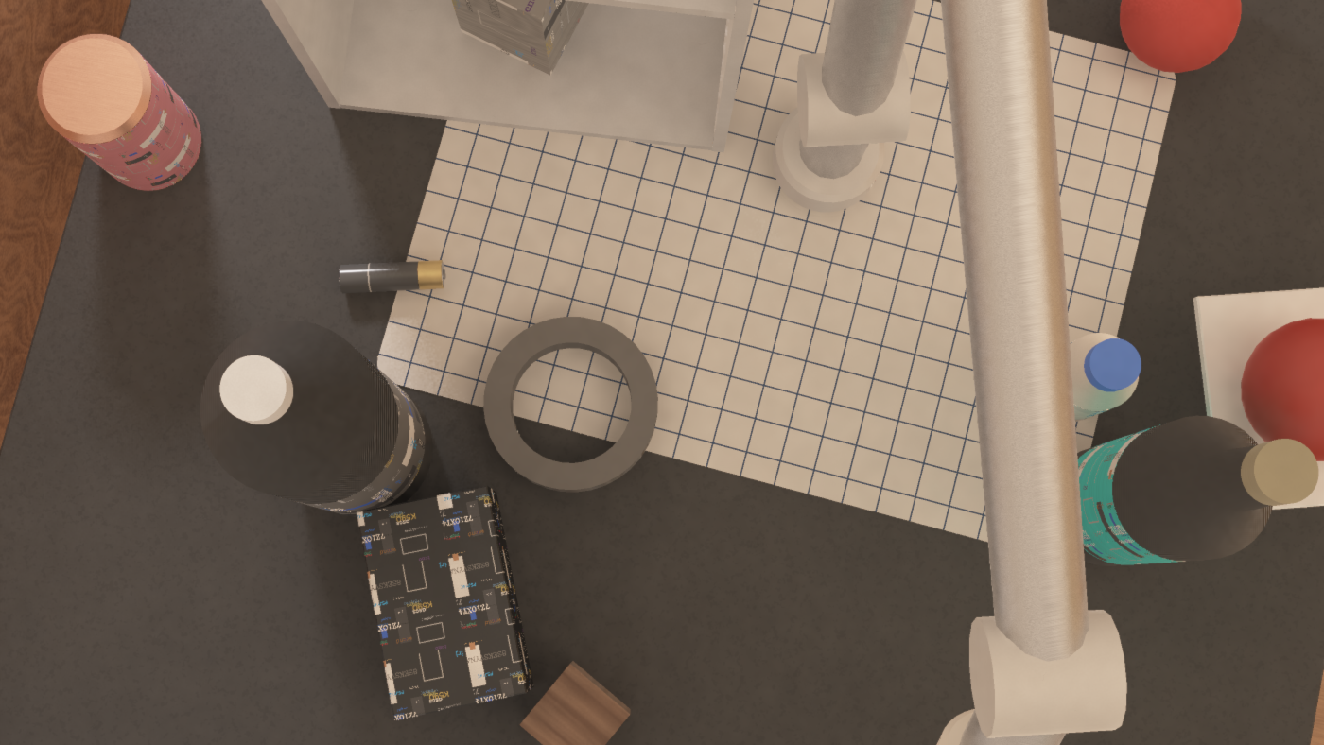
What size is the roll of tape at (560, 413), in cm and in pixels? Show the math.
Physical size: about 10.9 cm
Opposite edges: (509, 465), (633, 342)
Apparent size = sqrt((633 - 509)^2 + (465 - 342)^2) = 175 px
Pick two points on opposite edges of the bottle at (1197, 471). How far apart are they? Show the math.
Physical size: about 7.5 cm
Opposite edges: (1194, 416), (1204, 559)
Apparent size = sqrt((1204 - 1194)^2 + (559 - 416)^2) = 143 px
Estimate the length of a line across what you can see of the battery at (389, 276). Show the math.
Physical size: about 6.6 cm
Opposite edges: (340, 279), (444, 274)
Apparent size = sqrt((444 - 340)^2 + (279 - 274)^2) = 104 px
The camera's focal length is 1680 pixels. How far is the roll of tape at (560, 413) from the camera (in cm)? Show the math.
Distance = focal length * physical size / apparent size = 1680 * 10.9 / 175 = 104.6 cm
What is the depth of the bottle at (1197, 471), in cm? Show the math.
Distance = focal length * physical size / apparent size = 1680 * 7.5 / 143 = 88.1 cm
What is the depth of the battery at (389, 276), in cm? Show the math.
Distance = focal length * physical size / apparent size = 1680 * 6.6 / 104 = 106.6 cm
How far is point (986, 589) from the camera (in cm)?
106.4
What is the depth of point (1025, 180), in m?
0.657
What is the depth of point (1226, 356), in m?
1.018
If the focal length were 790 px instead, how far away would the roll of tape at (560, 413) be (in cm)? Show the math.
Distance = focal length * physical size / apparent size = 790 * 10.9 / 175 = 49.2 cm
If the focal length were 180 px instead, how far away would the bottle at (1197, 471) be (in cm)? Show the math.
Distance = focal length * physical size / apparent size = 180 * 7.5 / 143 = 9.4 cm
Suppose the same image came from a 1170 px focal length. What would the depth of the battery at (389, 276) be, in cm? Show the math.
Distance = focal length * physical size / apparent size = 1170 * 6.6 / 104 = 74.2 cm
